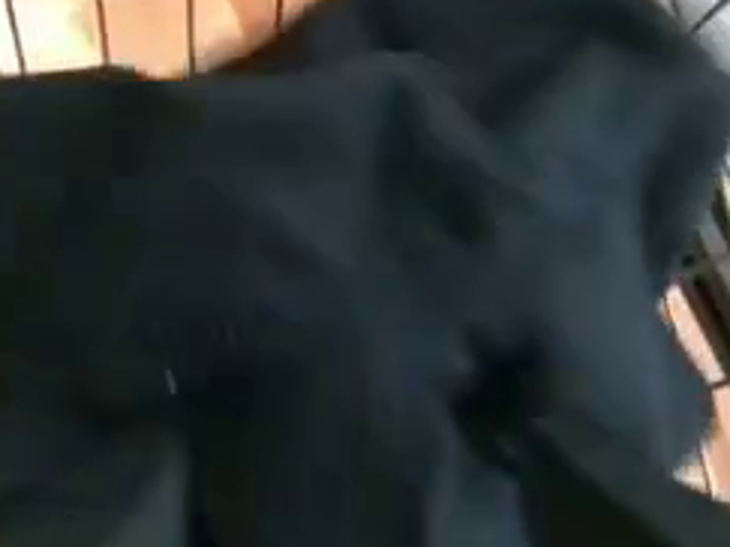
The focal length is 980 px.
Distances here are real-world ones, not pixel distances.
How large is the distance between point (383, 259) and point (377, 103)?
0.018 meters

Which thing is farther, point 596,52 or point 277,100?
point 596,52

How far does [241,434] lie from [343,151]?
0.033m

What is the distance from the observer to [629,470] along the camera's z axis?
0.092 metres

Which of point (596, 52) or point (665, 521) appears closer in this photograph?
point (665, 521)

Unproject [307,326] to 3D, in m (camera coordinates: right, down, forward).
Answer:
(-0.006, 0.006, 0.105)

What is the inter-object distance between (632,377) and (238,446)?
4.8cm

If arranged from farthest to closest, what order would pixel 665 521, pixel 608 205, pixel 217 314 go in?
pixel 608 205 → pixel 217 314 → pixel 665 521

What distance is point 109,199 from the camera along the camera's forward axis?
103 millimetres

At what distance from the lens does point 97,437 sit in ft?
0.345

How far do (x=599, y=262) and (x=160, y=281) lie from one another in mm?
52

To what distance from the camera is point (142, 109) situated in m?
0.105

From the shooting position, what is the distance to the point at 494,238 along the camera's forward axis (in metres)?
0.113

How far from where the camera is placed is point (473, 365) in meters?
0.114

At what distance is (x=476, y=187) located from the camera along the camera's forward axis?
113mm

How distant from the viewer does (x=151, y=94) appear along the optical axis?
0.106 metres

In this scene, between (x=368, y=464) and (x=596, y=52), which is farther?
(x=596, y=52)

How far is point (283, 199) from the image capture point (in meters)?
0.106

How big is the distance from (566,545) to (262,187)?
0.048 metres

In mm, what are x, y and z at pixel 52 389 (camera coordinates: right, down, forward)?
(-34, 13, 104)

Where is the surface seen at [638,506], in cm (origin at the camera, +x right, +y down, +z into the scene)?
(2.2, 1.9, 8.3)

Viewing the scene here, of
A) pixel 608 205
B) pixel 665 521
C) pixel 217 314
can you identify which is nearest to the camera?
pixel 665 521
